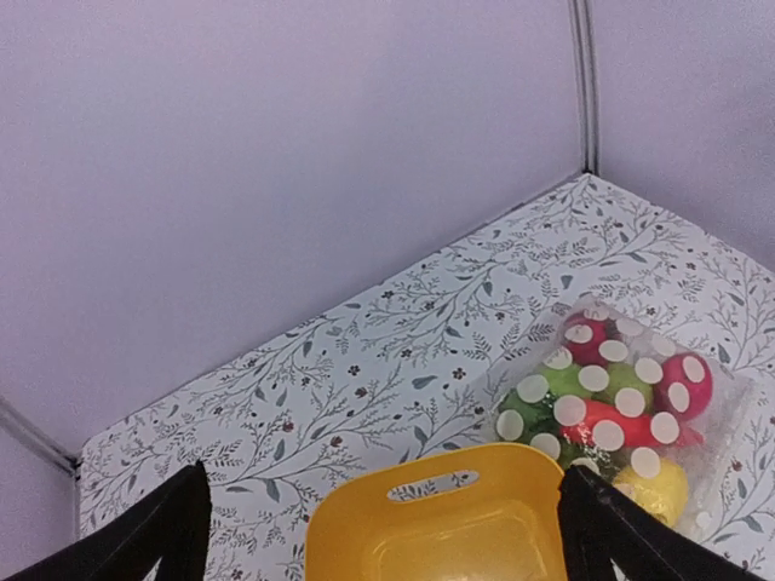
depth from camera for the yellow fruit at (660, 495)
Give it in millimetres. 257
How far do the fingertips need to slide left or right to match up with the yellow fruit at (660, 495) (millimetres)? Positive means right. +227
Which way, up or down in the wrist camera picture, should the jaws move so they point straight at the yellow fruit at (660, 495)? down
